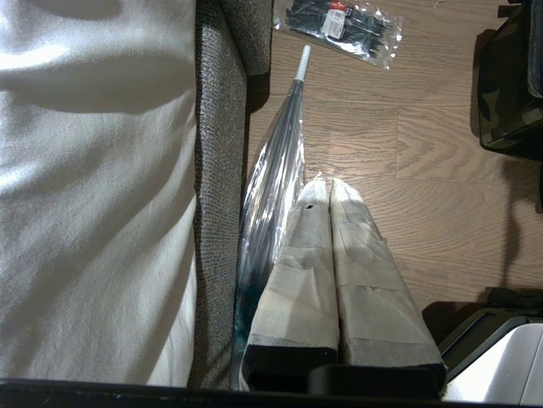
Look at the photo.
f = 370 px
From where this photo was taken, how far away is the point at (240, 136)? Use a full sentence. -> The point at (240, 136) appears at a camera distance of 52.1 cm.
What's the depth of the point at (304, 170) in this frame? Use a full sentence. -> Seen from the camera, the point at (304, 170) lies at a depth of 65.8 cm.
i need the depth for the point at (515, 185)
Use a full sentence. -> The picture puts the point at (515, 185) at a depth of 63.3 cm.
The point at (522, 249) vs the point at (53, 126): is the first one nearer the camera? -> nope
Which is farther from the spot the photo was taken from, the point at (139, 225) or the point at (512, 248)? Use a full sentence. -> Measured from the camera, the farther of the point at (139, 225) and the point at (512, 248) is the point at (512, 248).
